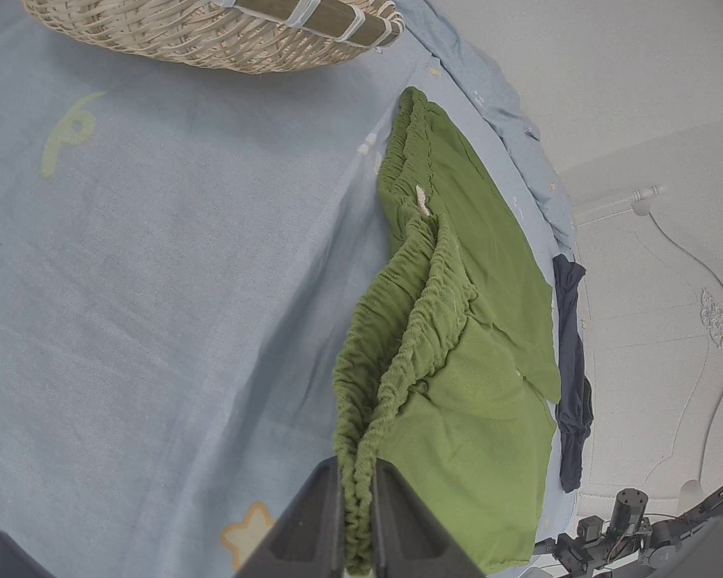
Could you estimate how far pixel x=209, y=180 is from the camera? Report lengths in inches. 4.4
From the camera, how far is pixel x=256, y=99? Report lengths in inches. 5.5
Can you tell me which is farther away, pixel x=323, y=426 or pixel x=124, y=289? pixel x=323, y=426
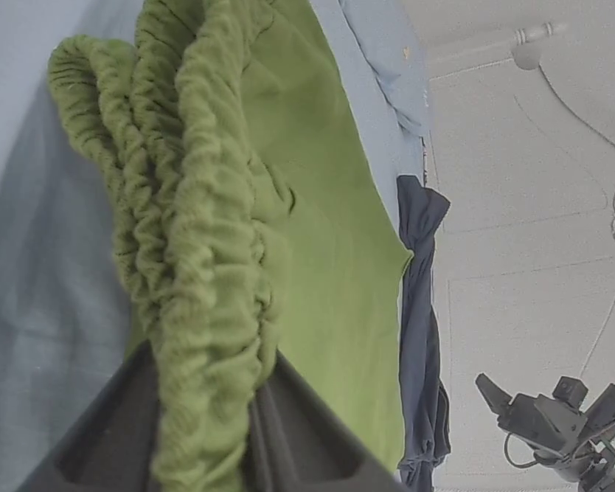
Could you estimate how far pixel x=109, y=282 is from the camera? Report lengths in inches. 4.3
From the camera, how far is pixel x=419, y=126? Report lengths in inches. 33.1
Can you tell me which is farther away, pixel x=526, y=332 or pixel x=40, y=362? pixel x=526, y=332
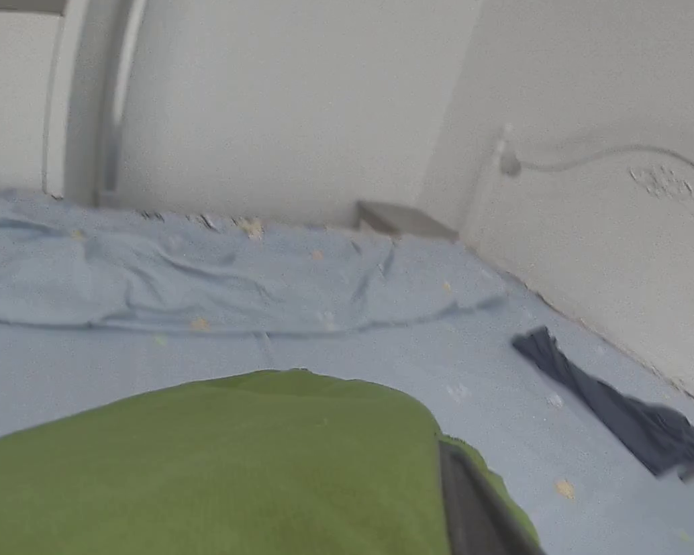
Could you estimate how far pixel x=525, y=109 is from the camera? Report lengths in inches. 51.0
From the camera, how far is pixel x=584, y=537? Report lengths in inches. 13.1
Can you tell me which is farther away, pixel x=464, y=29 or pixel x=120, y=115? pixel x=464, y=29
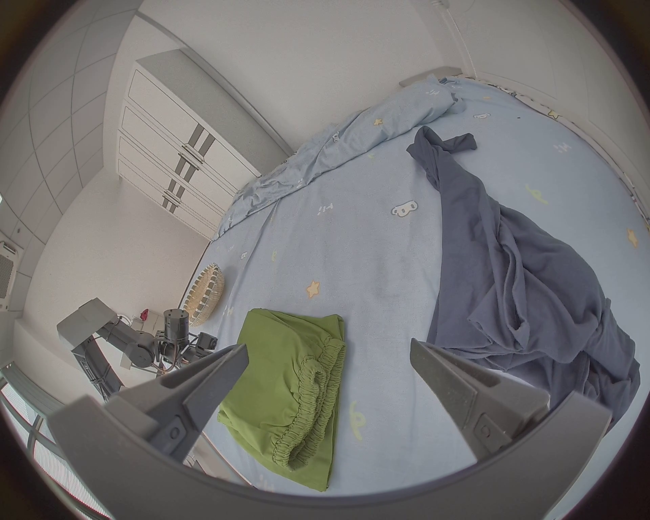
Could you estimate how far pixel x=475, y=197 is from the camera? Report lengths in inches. 7.6
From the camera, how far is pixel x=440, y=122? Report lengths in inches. 15.0
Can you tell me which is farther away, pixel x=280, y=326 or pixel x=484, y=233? pixel x=280, y=326
